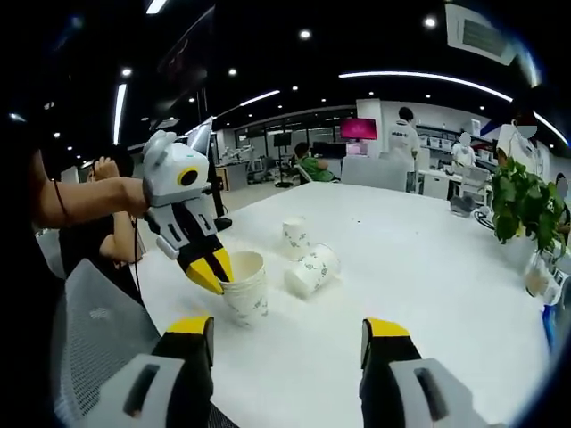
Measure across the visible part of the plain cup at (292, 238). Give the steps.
True size ~ 5.9 cm
Edges: (282, 238), (309, 238)
Apparent size = 309 - 282 = 27 px
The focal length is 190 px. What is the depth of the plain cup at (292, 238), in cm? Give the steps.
Distance from the camera = focal length * true size / apparent size = 190 * 5.9 / 27 = 41.5 cm
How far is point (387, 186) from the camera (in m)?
1.009
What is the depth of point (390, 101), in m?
3.456
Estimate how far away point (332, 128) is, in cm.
479.5
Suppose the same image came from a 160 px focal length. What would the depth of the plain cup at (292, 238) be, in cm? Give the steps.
Distance from the camera = focal length * true size / apparent size = 160 * 5.9 / 27 = 35.0 cm
